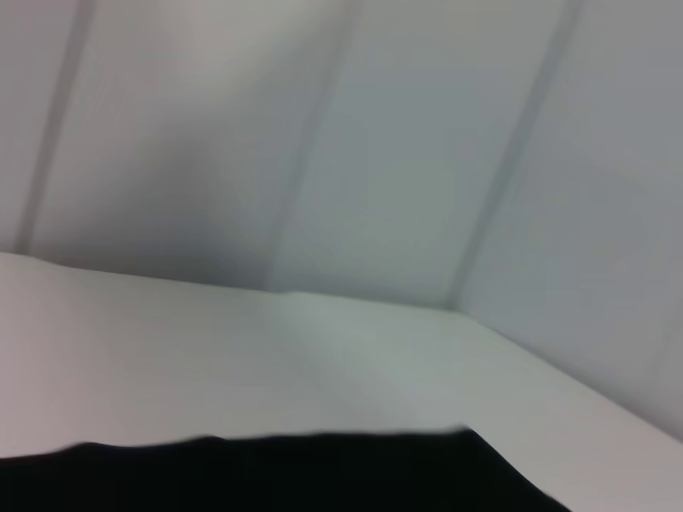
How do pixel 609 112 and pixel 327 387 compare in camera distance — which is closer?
pixel 327 387

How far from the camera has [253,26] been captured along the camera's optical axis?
2.687ft

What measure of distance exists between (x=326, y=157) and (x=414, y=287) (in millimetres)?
322

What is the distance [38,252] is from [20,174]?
9.9 cm

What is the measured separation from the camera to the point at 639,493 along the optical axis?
2.301 feet

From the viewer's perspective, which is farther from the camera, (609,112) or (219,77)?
(609,112)

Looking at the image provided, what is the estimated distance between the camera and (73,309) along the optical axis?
673 mm

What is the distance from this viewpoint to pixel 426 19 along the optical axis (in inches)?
37.67

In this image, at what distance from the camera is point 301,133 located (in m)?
0.909

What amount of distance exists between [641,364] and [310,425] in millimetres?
620

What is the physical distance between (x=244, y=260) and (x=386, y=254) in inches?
10.25

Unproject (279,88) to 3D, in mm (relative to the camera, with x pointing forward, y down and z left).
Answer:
(867, -229, 74)

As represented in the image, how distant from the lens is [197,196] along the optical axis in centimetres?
86.2

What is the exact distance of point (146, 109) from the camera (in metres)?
0.784

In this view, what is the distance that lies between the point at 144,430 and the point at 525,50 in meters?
0.879

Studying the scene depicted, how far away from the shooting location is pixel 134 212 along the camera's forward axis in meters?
0.825

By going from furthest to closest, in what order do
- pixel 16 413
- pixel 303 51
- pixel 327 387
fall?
pixel 303 51
pixel 327 387
pixel 16 413

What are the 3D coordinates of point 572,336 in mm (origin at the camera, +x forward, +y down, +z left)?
(1081, 127, -393)

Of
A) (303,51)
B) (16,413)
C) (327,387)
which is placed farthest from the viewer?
(303,51)

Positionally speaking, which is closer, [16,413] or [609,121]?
[16,413]

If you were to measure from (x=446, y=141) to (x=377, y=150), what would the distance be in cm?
13.7

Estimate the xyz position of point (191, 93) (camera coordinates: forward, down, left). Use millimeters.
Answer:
(806, -206, 176)

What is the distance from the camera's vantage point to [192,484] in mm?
458
